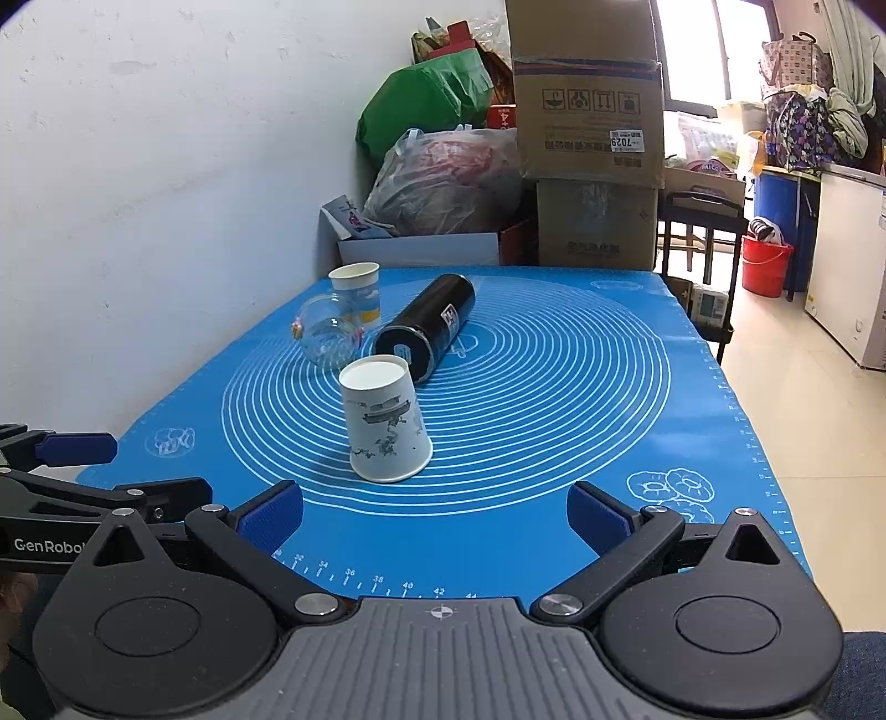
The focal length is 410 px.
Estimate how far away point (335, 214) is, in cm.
77.3
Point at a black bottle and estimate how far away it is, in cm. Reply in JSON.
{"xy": [429, 327], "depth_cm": 39.3}
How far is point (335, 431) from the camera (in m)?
0.349
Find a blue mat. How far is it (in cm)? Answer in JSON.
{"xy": [554, 388], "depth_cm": 37.5}
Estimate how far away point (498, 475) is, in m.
0.287
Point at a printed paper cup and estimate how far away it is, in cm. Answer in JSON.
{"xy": [386, 421], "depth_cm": 27.1}
